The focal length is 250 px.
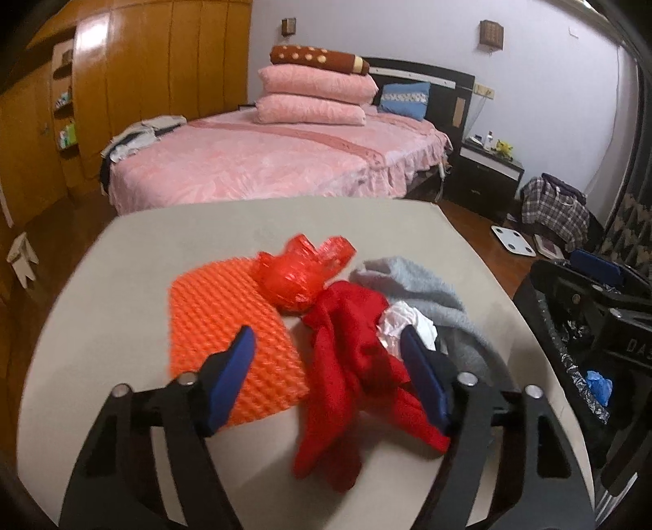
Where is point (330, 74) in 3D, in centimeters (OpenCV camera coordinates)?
(1.1, -100.1, 101.5)

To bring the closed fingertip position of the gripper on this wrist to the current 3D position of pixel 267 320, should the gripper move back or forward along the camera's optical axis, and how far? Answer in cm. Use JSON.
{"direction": "forward", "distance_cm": 4.9}

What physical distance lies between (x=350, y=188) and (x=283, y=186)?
270 mm

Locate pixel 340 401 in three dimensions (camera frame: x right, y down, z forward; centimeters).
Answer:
(0.7, 7.0, 11.9)

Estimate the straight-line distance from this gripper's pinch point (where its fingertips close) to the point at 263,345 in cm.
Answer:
5.7

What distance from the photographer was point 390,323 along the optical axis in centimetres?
16.6

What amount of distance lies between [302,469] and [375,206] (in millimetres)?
356

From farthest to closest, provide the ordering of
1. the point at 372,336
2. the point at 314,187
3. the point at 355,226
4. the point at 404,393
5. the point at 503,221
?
the point at 503,221, the point at 314,187, the point at 355,226, the point at 372,336, the point at 404,393

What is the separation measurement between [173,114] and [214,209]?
3.005m

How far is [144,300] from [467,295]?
13.47 inches

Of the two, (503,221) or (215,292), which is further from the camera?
(503,221)

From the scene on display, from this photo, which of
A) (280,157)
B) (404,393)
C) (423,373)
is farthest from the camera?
(280,157)

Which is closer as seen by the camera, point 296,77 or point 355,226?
point 355,226

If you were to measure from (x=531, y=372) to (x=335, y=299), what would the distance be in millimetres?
206

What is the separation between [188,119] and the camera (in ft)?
7.681

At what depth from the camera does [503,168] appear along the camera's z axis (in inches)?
51.27

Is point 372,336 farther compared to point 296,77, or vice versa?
point 296,77

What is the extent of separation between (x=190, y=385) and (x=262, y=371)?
0.285ft

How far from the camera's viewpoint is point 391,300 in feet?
0.708

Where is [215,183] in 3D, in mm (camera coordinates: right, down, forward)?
(-266, -200, 528)

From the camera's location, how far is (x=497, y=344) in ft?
0.635

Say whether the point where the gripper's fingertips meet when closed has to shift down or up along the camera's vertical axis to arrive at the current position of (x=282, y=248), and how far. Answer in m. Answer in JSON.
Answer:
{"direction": "up", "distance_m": 0.057}

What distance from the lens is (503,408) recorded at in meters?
0.056

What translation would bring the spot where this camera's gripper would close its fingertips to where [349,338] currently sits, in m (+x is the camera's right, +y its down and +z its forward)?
(0.012, 0.005, 0.008)

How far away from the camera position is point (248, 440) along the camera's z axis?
128 mm

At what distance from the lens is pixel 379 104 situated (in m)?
1.666

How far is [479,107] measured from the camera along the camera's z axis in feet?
4.675
